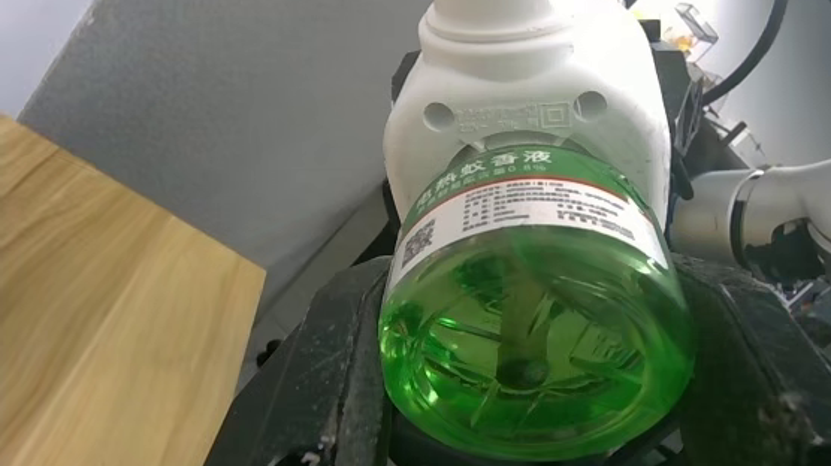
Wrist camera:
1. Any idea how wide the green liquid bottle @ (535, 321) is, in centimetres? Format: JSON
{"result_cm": 3.8}
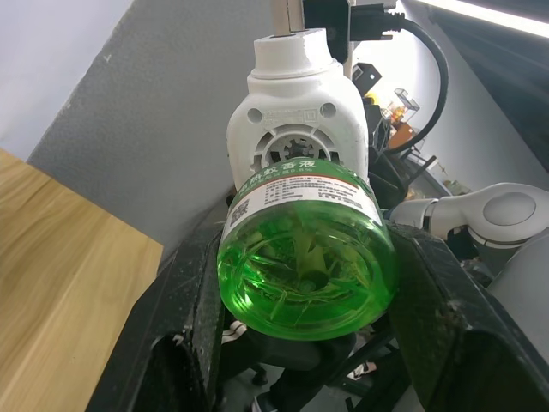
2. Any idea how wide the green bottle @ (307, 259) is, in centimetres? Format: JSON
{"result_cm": 3.9}
